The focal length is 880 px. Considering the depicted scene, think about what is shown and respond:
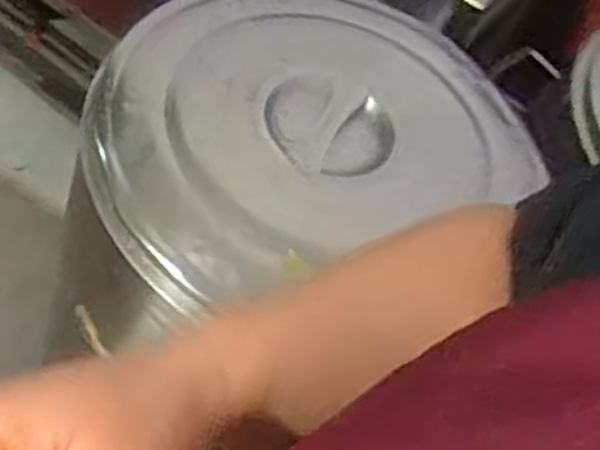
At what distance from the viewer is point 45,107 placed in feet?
5.577

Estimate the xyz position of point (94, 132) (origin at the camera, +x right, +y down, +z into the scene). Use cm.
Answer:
(-18.7, -8.4, 79.0)

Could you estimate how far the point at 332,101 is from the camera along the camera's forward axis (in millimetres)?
860

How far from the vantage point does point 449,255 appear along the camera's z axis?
1.355 feet

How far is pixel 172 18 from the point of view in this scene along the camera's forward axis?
87.7cm

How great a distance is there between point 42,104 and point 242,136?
3.279 feet

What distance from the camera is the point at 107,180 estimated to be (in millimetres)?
770

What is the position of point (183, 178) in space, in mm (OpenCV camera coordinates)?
(-104, -41, 790)

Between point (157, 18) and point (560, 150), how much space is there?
514 millimetres

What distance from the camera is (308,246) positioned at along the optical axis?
0.781 metres

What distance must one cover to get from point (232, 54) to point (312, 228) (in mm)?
194

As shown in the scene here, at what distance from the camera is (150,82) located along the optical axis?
0.818 m

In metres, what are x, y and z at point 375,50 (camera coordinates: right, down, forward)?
(0.066, -0.171, 0.910)

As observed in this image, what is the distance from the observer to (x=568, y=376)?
238mm

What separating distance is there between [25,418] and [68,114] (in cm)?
150.6

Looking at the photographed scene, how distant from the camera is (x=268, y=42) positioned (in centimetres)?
87.9

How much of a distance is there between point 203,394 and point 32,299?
1.084 m
